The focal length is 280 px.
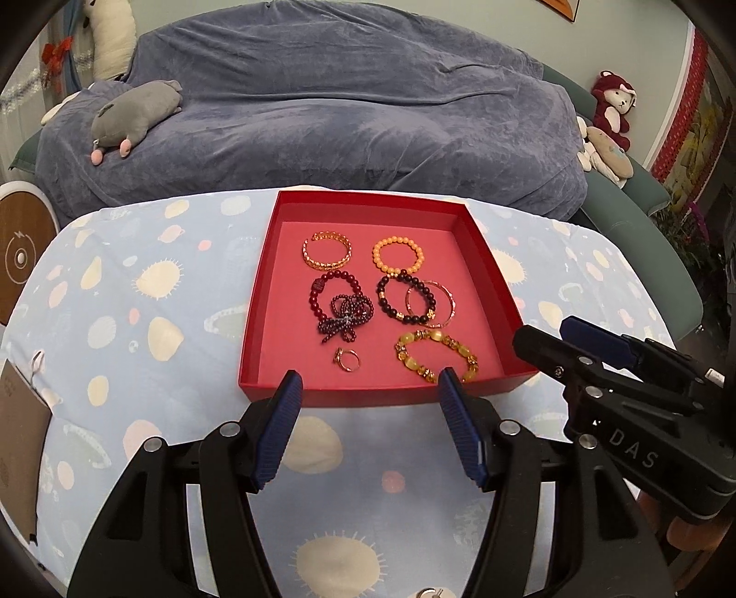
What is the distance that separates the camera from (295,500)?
16.4 centimetres

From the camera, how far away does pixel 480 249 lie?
0.307m

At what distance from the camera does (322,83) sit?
2.793ft

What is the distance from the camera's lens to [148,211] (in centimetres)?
33.0

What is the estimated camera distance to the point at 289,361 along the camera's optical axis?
233mm

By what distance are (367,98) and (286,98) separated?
31.4 centimetres

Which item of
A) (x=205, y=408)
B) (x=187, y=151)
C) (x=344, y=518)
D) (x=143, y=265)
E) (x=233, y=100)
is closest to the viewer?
(x=344, y=518)

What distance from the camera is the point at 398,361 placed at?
0.249 metres

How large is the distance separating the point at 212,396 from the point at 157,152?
816 millimetres

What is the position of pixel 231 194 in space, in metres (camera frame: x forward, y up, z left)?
(0.371, 0.157, 0.208)

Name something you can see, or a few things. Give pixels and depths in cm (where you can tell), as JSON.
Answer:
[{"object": "grey plush toy", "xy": [134, 115]}, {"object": "gold cuff", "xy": [326, 250], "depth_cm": 32.1}, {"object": "purple beaded bow", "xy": [347, 320], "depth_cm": 25.8}, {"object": "blue-grey blanket", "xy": [346, 102], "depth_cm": 85.0}, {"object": "red plush toy", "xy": [611, 108]}, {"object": "thin gold bangle", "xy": [435, 299]}]

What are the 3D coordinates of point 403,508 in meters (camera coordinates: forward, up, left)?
(0.170, -0.158, -0.026)

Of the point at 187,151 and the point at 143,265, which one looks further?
the point at 187,151

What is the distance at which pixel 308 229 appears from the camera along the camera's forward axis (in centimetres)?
33.9

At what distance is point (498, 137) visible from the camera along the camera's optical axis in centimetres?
85.2

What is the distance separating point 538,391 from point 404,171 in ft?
2.348

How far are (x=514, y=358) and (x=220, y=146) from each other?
0.838m

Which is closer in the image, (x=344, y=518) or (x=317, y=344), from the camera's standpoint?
(x=344, y=518)
